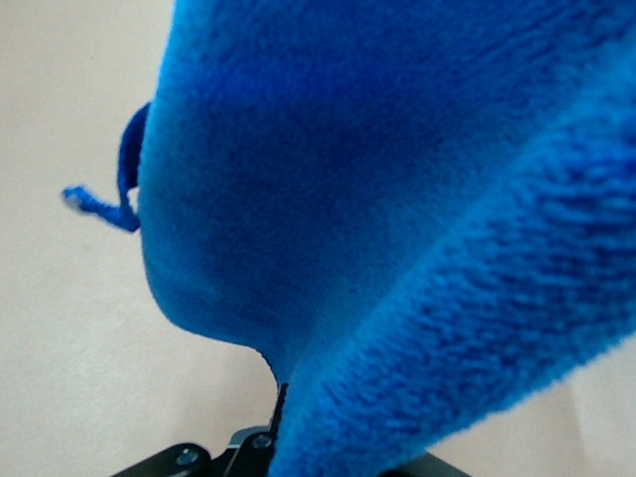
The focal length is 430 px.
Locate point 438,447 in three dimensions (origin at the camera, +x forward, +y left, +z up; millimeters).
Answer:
(413, -120, -208)

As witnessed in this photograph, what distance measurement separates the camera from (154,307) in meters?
0.388

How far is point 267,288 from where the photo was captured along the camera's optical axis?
136mm

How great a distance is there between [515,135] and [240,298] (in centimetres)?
9.8

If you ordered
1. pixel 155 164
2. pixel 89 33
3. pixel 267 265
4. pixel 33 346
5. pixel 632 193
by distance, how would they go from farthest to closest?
pixel 89 33 > pixel 33 346 > pixel 267 265 > pixel 155 164 > pixel 632 193

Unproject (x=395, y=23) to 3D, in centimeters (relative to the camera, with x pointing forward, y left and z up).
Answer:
(8.0, -1.5, 4.0)

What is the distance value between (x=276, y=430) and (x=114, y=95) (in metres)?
0.490

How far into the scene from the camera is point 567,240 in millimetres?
62

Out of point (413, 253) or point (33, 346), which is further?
point (33, 346)

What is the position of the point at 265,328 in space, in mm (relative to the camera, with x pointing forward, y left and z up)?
(149, 18, -31)

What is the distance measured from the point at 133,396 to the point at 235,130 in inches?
12.47

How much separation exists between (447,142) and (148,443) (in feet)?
1.117

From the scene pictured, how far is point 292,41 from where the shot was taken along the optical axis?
85 millimetres

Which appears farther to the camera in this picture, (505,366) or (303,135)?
(303,135)

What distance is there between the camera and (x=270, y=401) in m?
0.380

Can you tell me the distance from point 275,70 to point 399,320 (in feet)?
0.186

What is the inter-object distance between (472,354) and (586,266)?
0.072ft

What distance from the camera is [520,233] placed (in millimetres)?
65

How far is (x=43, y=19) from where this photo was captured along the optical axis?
52.1cm

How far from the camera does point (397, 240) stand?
3.96 inches

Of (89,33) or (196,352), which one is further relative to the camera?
(89,33)

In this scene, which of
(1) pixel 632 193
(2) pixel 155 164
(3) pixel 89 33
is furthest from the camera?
(3) pixel 89 33

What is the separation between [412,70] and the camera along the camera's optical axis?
85mm
